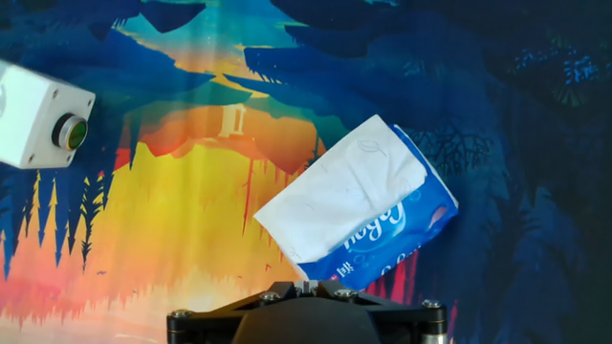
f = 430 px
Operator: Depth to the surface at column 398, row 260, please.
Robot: 37.7 cm
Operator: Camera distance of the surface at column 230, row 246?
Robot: 40.0 cm
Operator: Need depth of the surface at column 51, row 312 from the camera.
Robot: 39.8 cm
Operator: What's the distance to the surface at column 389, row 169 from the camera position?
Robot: 35.4 cm
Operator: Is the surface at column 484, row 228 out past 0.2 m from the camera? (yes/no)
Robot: yes
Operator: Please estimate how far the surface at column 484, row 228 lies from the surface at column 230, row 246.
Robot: 23.7 cm
